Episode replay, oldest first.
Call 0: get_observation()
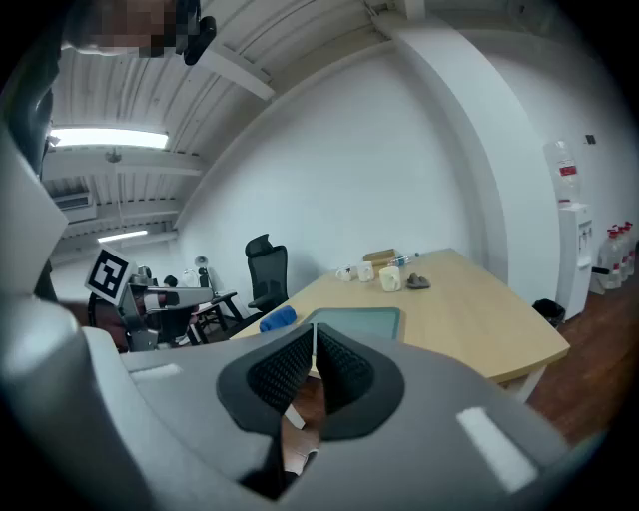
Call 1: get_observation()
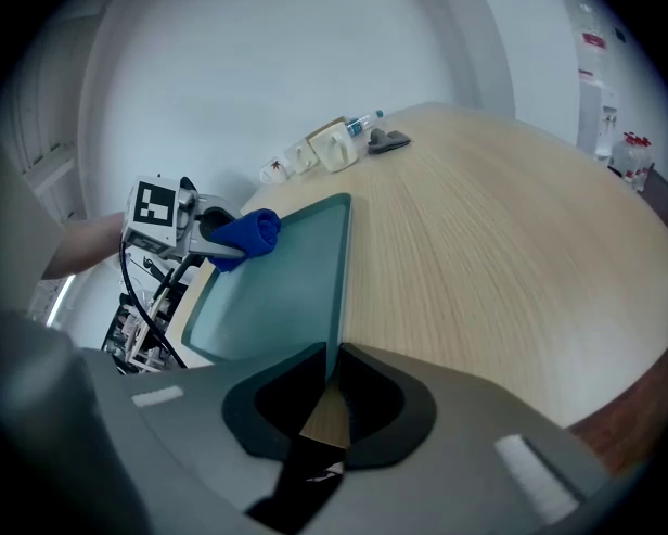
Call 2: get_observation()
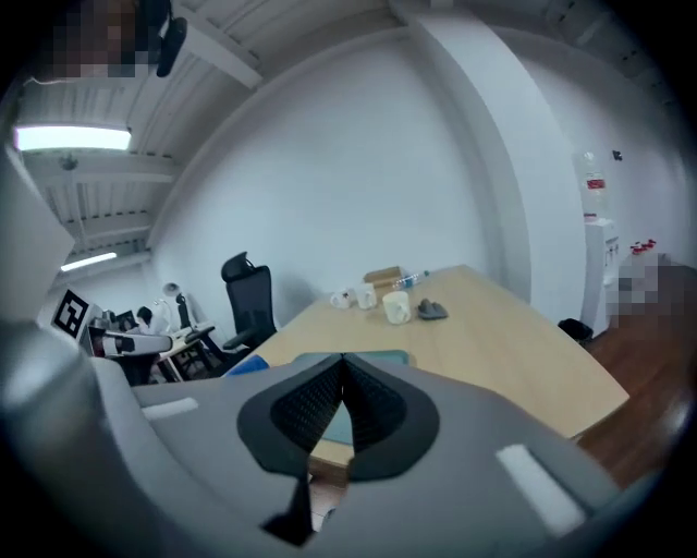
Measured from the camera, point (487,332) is 34 cm away.
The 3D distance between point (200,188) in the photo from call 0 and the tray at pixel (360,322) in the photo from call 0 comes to 331 cm.
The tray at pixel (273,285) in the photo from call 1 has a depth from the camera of 18 cm.
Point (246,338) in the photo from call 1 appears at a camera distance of 16 cm.
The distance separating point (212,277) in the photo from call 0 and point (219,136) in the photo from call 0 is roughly 246 cm.
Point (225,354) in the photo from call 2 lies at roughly 103 cm from the camera.
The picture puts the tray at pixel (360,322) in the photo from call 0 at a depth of 46 cm.
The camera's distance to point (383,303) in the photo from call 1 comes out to 12 cm.
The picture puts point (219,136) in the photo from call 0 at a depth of 160 cm.
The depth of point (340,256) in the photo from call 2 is 115 cm.
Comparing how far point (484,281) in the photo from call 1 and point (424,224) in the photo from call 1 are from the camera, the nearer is point (484,281) in the photo from call 1.
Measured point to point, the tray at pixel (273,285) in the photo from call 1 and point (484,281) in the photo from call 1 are 20 cm apart.
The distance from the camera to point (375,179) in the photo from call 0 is 104 cm.
